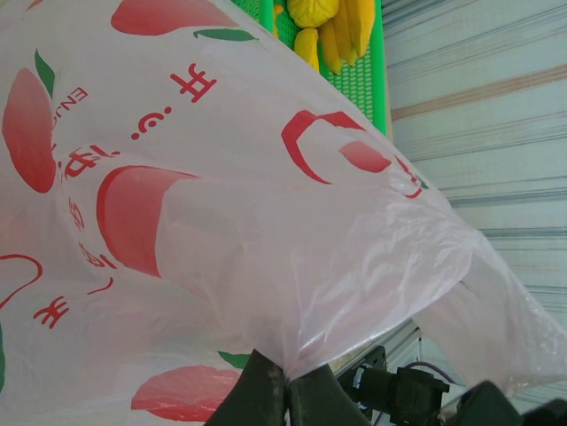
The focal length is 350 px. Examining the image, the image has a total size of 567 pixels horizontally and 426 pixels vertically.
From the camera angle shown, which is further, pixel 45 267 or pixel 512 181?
pixel 512 181

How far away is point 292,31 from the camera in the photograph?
1.682 ft

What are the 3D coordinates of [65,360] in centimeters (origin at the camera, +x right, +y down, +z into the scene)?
(-9.2, 6.4, 14.6)

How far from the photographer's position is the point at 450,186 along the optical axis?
0.775m

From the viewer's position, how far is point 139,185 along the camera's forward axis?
10.8 centimetres

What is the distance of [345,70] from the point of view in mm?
546

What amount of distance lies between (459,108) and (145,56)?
79.0 centimetres

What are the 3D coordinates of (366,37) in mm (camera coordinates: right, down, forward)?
(121, -243, 482)

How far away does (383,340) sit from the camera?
2.267ft

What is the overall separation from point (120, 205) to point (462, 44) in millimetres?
847

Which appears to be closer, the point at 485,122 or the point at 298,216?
the point at 298,216

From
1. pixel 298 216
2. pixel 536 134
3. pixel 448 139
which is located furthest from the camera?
pixel 448 139

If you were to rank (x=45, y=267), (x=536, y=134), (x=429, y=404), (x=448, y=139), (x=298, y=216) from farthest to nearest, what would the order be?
1. (x=448, y=139)
2. (x=536, y=134)
3. (x=429, y=404)
4. (x=45, y=267)
5. (x=298, y=216)

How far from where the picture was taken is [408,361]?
76.9 cm

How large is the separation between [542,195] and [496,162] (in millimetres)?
104

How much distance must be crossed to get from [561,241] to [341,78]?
528 millimetres

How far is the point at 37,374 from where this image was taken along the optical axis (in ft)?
0.482

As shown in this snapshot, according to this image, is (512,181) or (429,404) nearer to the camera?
(429,404)

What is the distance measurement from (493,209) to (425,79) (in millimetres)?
327

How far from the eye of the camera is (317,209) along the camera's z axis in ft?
0.283

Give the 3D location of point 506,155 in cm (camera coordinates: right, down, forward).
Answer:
(46.5, -11.3, 70.3)

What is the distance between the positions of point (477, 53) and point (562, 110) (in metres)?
0.198

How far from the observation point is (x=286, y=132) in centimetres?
10.4
